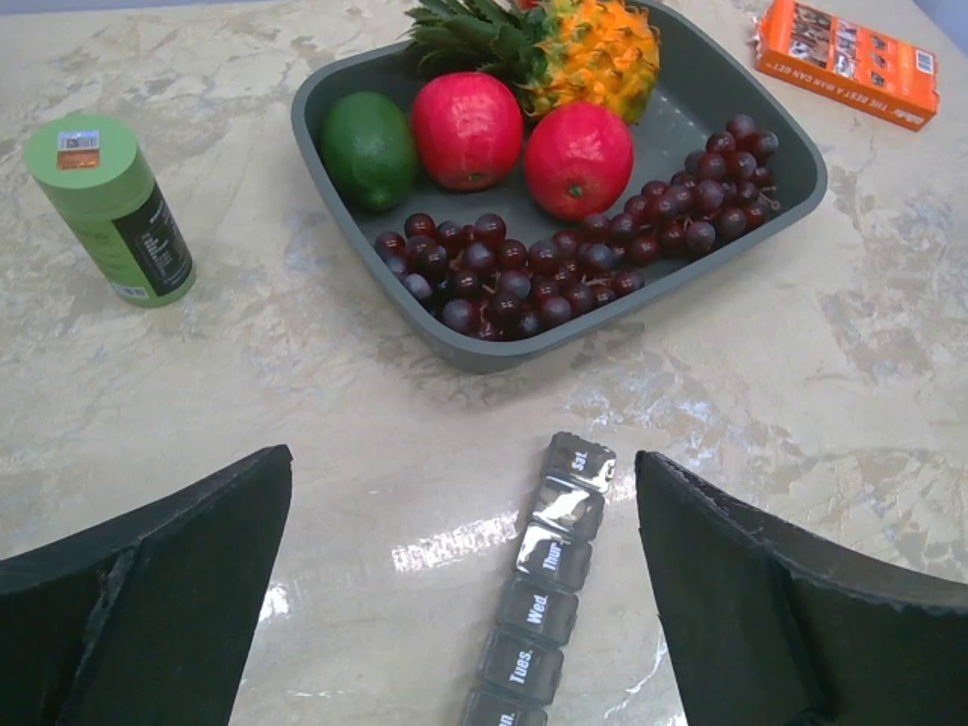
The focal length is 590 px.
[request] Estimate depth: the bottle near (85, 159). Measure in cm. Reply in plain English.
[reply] Along the camera's viewing axis, the bottle near (85, 159) is 28.5 cm out.
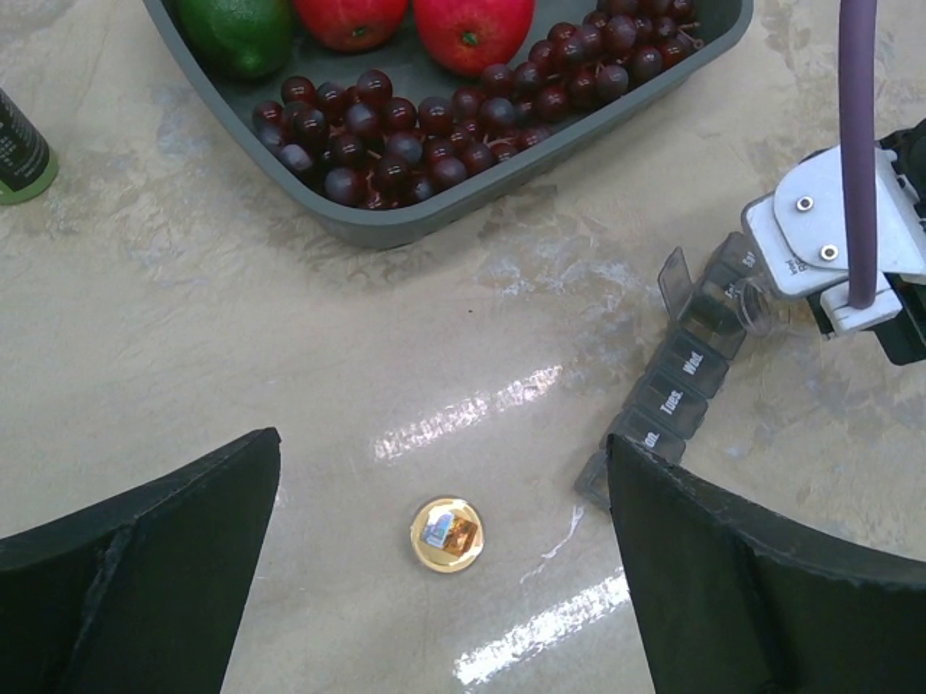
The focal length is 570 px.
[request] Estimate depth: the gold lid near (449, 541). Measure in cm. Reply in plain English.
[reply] Along the camera's viewing axis, the gold lid near (449, 541) is 28.6 cm out.
